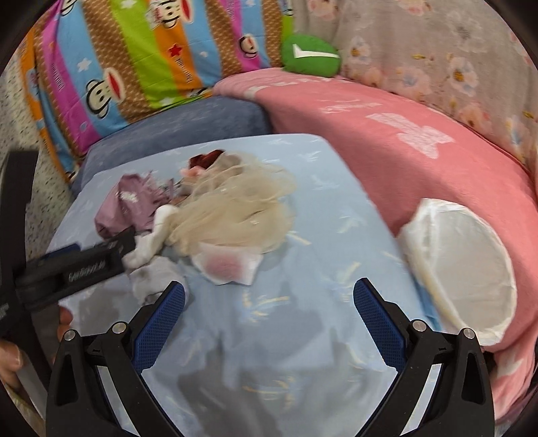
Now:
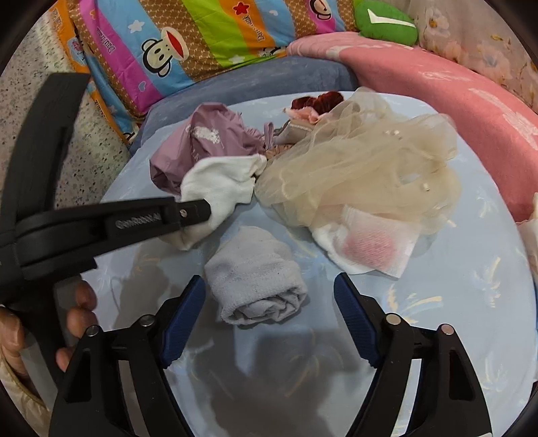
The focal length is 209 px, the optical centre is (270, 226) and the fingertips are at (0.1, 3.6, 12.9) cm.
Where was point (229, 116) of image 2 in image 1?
[142, 182]
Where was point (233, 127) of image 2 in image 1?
[144, 190]
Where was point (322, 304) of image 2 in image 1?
[199, 304]
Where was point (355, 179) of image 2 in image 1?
[205, 223]
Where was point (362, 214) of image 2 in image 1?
[209, 245]
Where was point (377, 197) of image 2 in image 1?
[219, 234]
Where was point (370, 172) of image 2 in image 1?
[215, 218]
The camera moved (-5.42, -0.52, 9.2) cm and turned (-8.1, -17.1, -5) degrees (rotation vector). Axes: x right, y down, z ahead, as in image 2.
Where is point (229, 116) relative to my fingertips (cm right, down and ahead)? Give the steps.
In image 1: (142, 182)
Lens distortion: noticeable, but triangulation still works here
Corrected for the turn = (142, 182) rotated by (8.1, 17.1, 5) degrees = (218, 150)
Disparity in y = 150 - 116 = 34 px
Pixels from centre = 150 - 226 = -76 px
Depth = (focal length * move down - pixels from centre * move ahead) / disparity = (209 * (-0.52) - (-76) * 9.2) / 34 = (-108.68 - (-699.2)) / 34 = 590.52 / 34 = 17.4 cm
Right of the camera: about -3.8 cm
Down from the camera: about -10.3 cm
Offset = (right, down, depth) - fingertips = (-3.8, -10.3, 17.4) - (0.1, 3.6, 12.9) = (-3.9, -13.9, 4.5) cm
If I closed now, would that point be between the fingertips? no
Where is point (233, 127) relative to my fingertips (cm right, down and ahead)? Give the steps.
In image 1: (144, 190)
Lens distortion: noticeable, but triangulation still works here
Corrected for the turn = (144, 190) rotated by (8.1, 17.1, 5) degrees = (219, 157)
Disparity in y = 157 - 127 = 30 px
Pixels from centre = 157 - 226 = -69 px
Depth = (focal length * move down - pixels from centre * move ahead) / disparity = (209 * (-0.52) - (-69) * 9.2) / 30 = (-108.68 - (-634.8)) / 30 = 526.12 / 30 = 17.5 cm
Right of the camera: about -3.4 cm
Down from the camera: about -9.1 cm
Offset = (right, down, depth) - fingertips = (-3.4, -9.1, 17.5) - (0.1, 3.6, 12.9) = (-3.5, -12.7, 4.6) cm
If I closed now, would that point be between the fingertips? no
